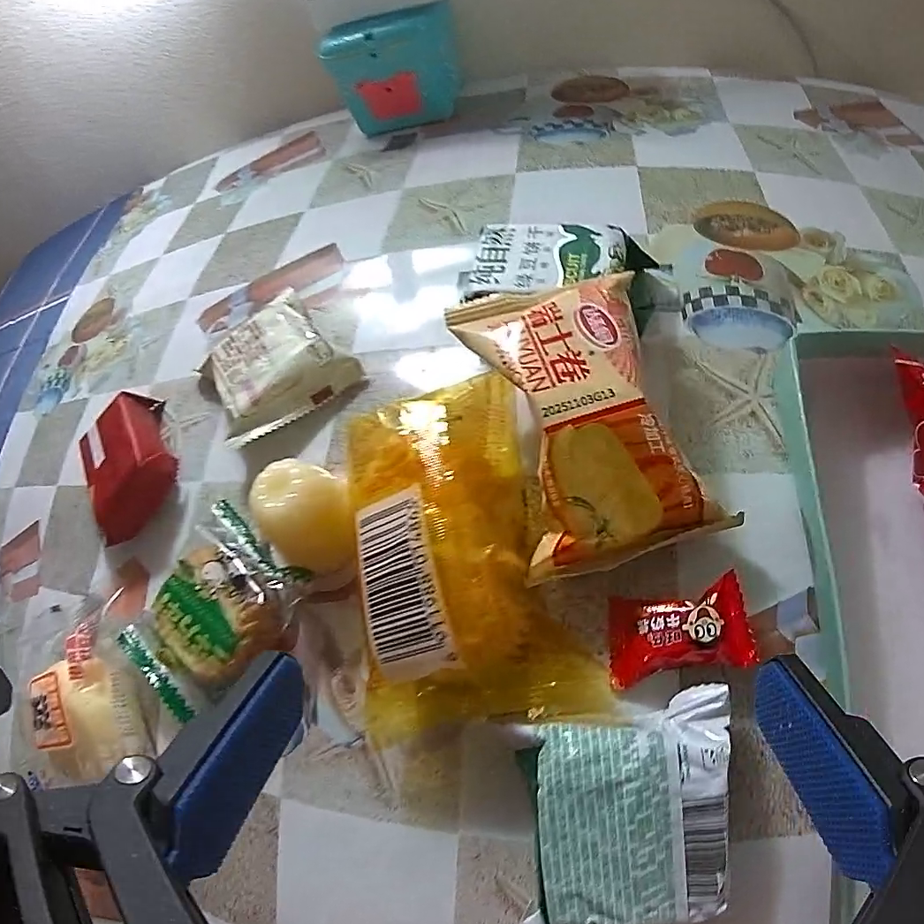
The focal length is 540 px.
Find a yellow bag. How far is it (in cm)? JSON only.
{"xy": [463, 644], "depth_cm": 13.5}
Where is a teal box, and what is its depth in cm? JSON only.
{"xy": [394, 70], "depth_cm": 25.8}
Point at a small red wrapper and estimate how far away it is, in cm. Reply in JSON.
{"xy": [655, 636], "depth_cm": 15.1}
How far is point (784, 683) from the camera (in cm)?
9.3
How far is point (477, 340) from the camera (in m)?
0.17
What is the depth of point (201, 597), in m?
0.17
